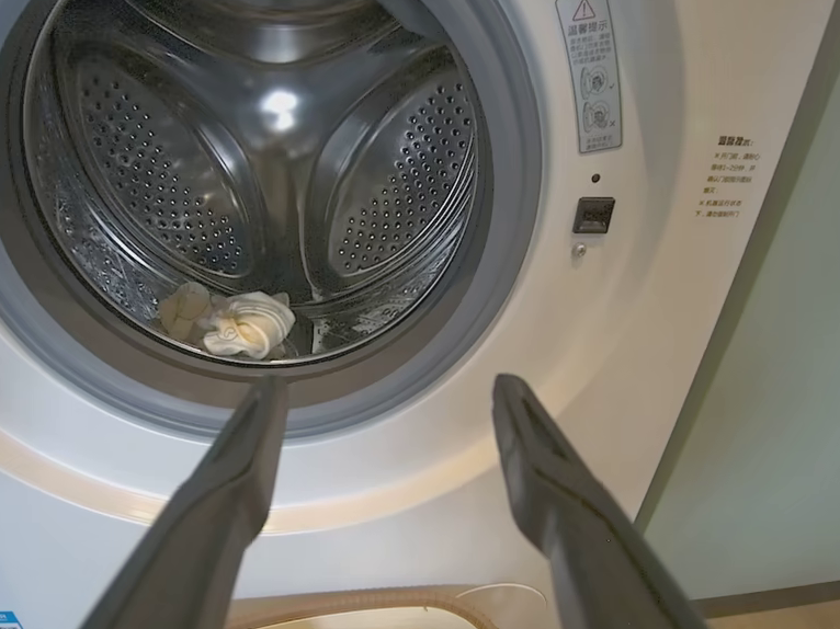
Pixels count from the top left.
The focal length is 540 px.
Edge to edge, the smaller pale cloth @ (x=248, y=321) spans 69 millimeters.
